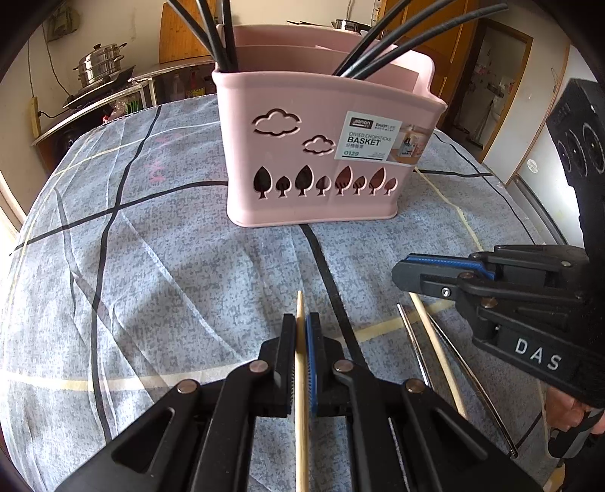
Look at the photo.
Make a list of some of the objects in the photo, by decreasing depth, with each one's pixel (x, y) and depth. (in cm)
1. pink plastic chopstick basket: [303, 142]; 12.3 cm
2. metal chopstick: [426, 379]; 11.4 cm

